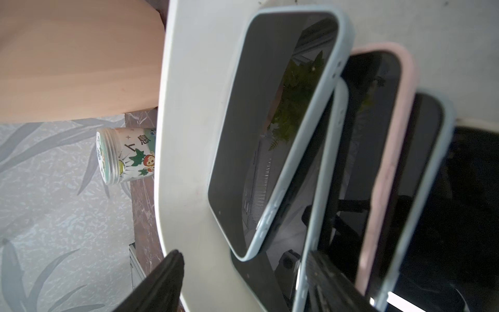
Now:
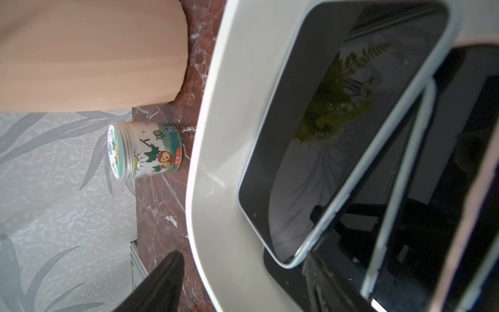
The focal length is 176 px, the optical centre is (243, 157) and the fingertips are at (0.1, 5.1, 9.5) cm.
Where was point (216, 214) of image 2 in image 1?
[186, 214]
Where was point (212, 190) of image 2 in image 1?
[180, 190]
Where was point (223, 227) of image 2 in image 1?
[194, 226]
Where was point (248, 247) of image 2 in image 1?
[218, 245]
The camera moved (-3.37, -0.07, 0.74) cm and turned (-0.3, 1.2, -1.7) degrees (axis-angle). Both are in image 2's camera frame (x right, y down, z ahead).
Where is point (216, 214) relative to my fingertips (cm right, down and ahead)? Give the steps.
In image 1: (186, 214)
Lens distortion: small
With the camera's turn undone = (186, 214) rotated by (0.3, -1.2, 1.7) degrees = (180, 212)
Shift in x = 180 − 216 = -36 px
Pixels from centre = 180 − 243 = -63 px
Depth = (focal length × move right − pixels from centre × move ahead) / shift = (176 × (-3.37) − (-63) × 0.74) / (-36) = (-593.12 − (-46.62)) / (-36) = -546.5 / (-36) = 15.2 cm
Right of the camera ≈ -2.3 cm
Down from the camera ≈ 4.7 cm
From the fingertips = (right, down, depth) − fingertips = (-2.3, 4.7, 15.2) − (0.1, 5.1, 9.5) = (-2.4, -0.4, 5.7) cm
Between the fingers? no
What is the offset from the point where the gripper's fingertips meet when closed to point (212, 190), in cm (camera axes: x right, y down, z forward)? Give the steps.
In image 1: (180, 190)
Lens distortion: small
With the camera's turn undone = (180, 190) rotated by (0.3, -1.2, 1.7) degrees = (175, 187)
Shift in x = 175 − 212 = -37 px
Pixels from centre = 175 − 243 = -68 px
Depth = (focal length × move right − pixels from centre × move ahead) / shift = (176 × (-3.37) − (-68) × 0.74) / (-37) = (-593.12 − (-50.32)) / (-37) = -542.8 / (-37) = 14.7 cm
Right of the camera ≈ -2.6 cm
Down from the camera ≈ 2.6 cm
From the fingertips = (right, down, depth) − fingertips = (-2.6, 2.6, 14.7) − (0.1, 5.1, 9.5) = (-2.7, -2.5, 5.2) cm
Between the fingers? no
